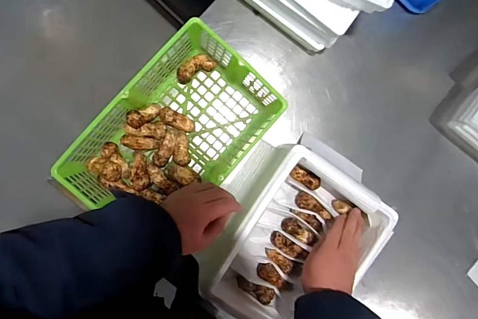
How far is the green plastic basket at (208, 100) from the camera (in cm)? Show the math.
Opposite edges: (232, 47), (81, 207)
Physical span ~ 39.2 cm
Apparent span = sqrt((232 - 81)**2 + (207 - 47)**2) = 220 px
Focal length ~ 320 px
Depth = focal length * physical span / apparent span = 320 * 39.2 / 220 = 57.0 cm
